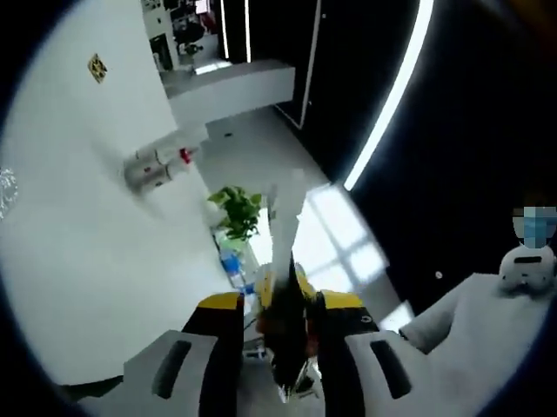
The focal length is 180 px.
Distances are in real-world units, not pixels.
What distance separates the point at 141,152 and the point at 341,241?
267.9cm

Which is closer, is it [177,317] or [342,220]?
[177,317]

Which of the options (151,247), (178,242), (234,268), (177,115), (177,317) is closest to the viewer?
(177,317)

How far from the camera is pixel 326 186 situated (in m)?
3.018

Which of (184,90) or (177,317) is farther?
(184,90)

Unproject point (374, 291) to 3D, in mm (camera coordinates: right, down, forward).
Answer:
(1390, 1241, 2317)

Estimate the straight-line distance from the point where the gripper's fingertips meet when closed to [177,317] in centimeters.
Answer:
28.1

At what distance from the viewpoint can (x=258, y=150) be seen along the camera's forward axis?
10.358 feet

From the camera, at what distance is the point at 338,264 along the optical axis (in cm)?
245.5

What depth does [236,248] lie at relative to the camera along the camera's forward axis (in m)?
1.188

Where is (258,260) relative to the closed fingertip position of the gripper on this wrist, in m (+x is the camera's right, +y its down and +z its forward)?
(-0.313, 0.636, 2.259)

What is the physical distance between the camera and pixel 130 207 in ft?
0.831

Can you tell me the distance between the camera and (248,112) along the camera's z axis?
11.899 feet

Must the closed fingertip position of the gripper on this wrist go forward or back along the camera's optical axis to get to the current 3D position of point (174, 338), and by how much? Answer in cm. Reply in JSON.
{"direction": "back", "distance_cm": 7.4}

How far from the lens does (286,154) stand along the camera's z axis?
10.531 ft

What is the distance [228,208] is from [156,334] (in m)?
0.962

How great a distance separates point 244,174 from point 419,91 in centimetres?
280.2

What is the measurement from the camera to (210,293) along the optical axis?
517 millimetres

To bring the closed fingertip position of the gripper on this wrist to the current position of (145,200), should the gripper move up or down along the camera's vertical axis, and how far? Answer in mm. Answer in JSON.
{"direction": "up", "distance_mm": 69}

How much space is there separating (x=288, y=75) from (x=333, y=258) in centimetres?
301.7

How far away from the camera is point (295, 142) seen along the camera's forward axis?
11.069 ft

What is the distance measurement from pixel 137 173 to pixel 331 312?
371mm

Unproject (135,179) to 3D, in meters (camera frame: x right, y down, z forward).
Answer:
(-0.284, -0.057, 0.272)

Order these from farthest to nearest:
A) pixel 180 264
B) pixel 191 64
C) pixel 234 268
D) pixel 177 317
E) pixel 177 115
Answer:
pixel 191 64 → pixel 177 115 → pixel 234 268 → pixel 180 264 → pixel 177 317

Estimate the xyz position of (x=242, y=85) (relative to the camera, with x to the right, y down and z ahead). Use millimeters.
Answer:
(-608, -1904, 2352)

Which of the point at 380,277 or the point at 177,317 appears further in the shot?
the point at 380,277

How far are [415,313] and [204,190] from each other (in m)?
3.622
